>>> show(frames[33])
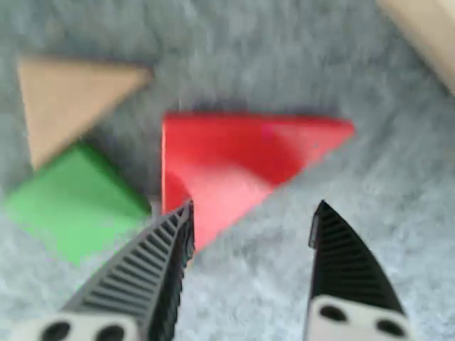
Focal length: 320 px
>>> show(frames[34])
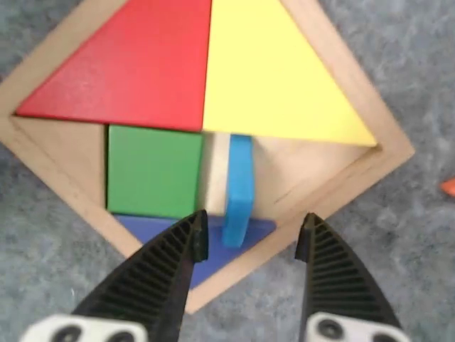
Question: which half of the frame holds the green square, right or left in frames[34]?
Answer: Left.

